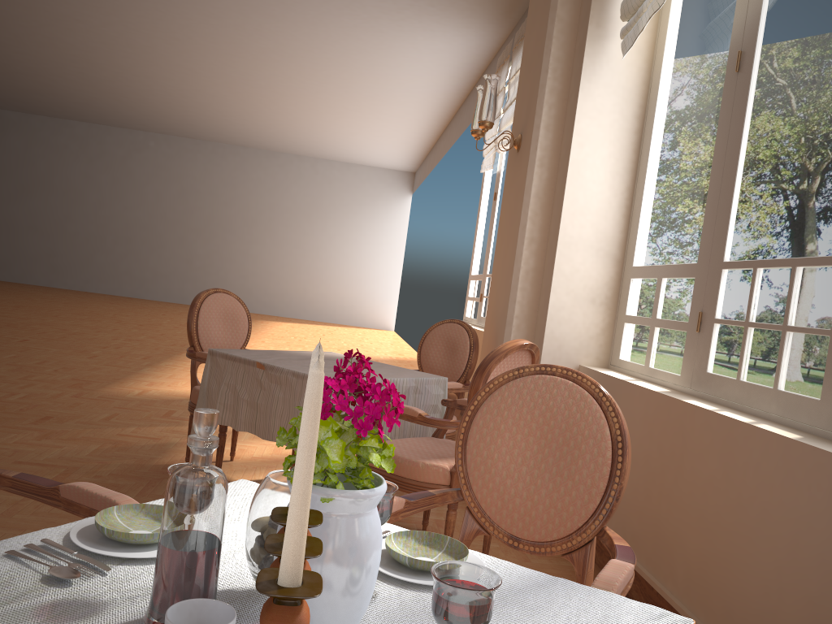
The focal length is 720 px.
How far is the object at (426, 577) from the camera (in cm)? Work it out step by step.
Edge pixels: (381, 556), (485, 564)
Actual size ~ 14.4 cm
Size in pixels = sqrt((485 - 381)**2 + (564 - 556)**2) = 104 px
Depth = focal length * actual size / size in pixels = 720 * 14.4 / 104 = 99.7 cm
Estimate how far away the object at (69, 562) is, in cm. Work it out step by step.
Edge pixels: (26, 544), (109, 571)
Actual size ~ 10.3 cm
Size in pixels = sqrt((109 - 26)**2 + (571 - 544)**2) = 87 px
Depth = focal length * actual size / size in pixels = 720 * 10.3 / 87 = 85.2 cm
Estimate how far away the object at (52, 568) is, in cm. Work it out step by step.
Edge pixels: (5, 553), (80, 576)
Actual size ~ 9.0 cm
Size in pixels = sqrt((80 - 5)**2 + (576 - 553)**2) = 78 px
Depth = focal length * actual size / size in pixels = 720 * 9.0 / 78 = 83.1 cm
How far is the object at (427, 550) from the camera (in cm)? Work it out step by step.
Edge pixels: (385, 544), (468, 554)
Actual size ~ 11.6 cm
Size in pixels = sqrt((468 - 385)**2 + (554 - 544)**2) = 84 px
Depth = focal length * actual size / size in pixels = 720 * 11.6 / 84 = 99.4 cm
